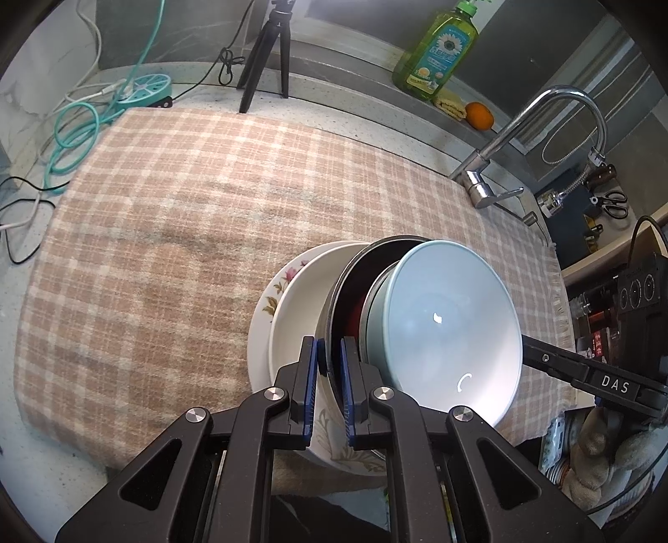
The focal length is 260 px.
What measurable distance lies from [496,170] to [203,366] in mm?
707

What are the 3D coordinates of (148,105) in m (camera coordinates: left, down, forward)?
(0.293, -0.279, 0.266)

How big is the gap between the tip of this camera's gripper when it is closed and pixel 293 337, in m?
0.038

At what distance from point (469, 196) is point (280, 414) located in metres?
0.450

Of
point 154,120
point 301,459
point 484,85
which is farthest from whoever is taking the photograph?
point 484,85

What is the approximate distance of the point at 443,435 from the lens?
6.1cm

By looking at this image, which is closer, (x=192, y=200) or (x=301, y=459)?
(x=301, y=459)

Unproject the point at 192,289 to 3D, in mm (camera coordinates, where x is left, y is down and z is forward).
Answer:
(116, 10, 196)

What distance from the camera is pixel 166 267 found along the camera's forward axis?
7.60 inches

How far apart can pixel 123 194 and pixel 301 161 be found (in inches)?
8.35

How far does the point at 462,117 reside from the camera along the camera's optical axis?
1.333 feet

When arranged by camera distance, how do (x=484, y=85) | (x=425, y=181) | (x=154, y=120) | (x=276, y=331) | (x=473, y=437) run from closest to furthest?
(x=473, y=437) → (x=276, y=331) → (x=154, y=120) → (x=425, y=181) → (x=484, y=85)

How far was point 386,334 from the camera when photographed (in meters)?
0.100

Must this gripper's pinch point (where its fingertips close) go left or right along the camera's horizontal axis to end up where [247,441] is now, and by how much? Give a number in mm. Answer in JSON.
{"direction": "left", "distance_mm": 21}

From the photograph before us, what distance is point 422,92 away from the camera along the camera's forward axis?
37.3 centimetres

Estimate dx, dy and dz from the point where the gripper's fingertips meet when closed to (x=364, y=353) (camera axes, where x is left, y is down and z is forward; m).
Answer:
(-0.016, -0.001, -0.019)

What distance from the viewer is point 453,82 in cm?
45.3

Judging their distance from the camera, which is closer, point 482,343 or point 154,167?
point 482,343

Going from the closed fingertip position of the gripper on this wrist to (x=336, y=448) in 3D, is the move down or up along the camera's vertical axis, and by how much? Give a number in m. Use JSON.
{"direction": "down", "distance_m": 0.077}

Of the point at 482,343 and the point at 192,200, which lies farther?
the point at 192,200

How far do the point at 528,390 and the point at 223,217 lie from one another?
490 millimetres

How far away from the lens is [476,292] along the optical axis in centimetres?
14.2

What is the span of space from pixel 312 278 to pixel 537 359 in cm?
16.8

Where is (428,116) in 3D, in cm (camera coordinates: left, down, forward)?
(-20.2, -32.9, 42.2)

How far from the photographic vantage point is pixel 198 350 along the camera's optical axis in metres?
0.181

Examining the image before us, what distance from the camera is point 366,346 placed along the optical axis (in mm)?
111

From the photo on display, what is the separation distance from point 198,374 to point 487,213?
1.606ft
